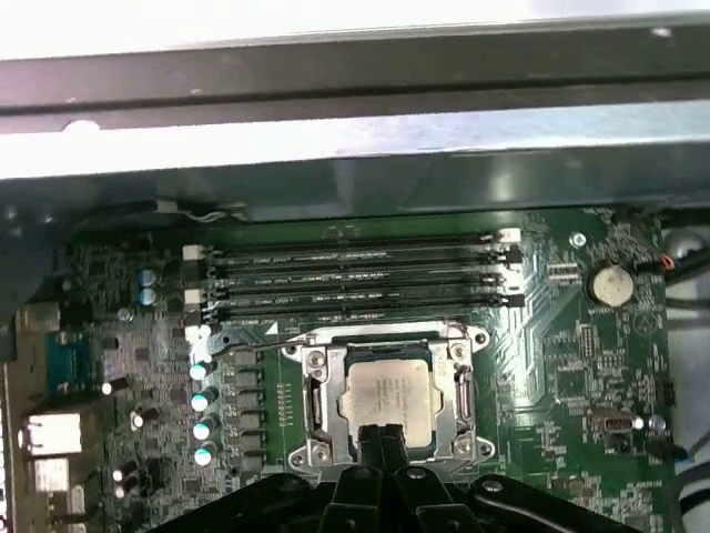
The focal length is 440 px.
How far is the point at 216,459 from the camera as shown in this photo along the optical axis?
0.22 m

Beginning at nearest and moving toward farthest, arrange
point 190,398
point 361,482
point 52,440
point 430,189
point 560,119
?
1. point 560,119
2. point 361,482
3. point 430,189
4. point 52,440
5. point 190,398

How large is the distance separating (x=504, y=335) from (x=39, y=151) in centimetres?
20.4

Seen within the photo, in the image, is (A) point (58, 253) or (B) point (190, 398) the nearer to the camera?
(A) point (58, 253)

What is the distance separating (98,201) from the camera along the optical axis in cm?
15.6

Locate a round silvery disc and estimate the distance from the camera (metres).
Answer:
(609, 284), 0.216 metres

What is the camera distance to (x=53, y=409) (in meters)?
0.20

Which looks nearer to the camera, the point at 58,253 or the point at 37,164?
the point at 37,164

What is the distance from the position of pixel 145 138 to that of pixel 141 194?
0.321 feet

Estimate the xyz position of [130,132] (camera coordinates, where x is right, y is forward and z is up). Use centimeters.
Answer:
(-3.6, 7.1, 2.3)

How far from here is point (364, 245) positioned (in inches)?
8.66

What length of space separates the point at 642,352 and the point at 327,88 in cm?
22.7

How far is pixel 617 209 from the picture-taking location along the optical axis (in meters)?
0.22

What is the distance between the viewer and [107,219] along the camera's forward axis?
0.18 m

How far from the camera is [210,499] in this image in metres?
0.22

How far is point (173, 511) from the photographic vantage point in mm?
221

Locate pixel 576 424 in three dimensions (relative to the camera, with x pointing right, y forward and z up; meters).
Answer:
(0.113, 0.222, -0.077)

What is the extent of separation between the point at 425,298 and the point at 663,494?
0.16 m
